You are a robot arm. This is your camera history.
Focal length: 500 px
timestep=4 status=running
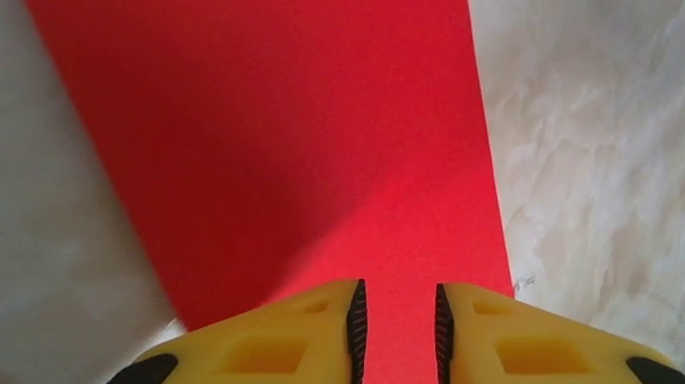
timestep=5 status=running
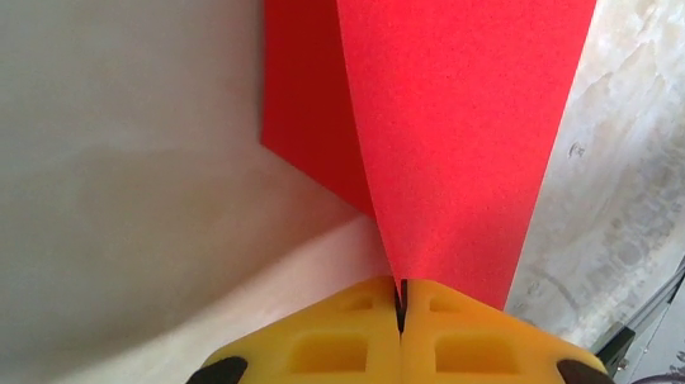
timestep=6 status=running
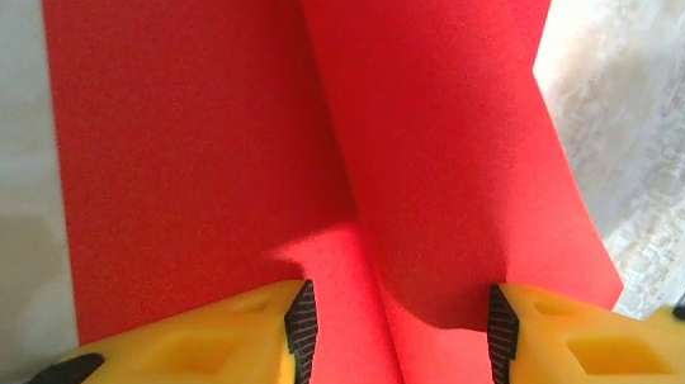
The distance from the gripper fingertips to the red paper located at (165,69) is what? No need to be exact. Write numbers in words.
six centimetres
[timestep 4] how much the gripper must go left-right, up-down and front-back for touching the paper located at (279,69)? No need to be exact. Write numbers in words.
two centimetres to the left, four centimetres up, three centimetres forward
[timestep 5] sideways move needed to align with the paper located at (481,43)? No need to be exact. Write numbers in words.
two centimetres to the right
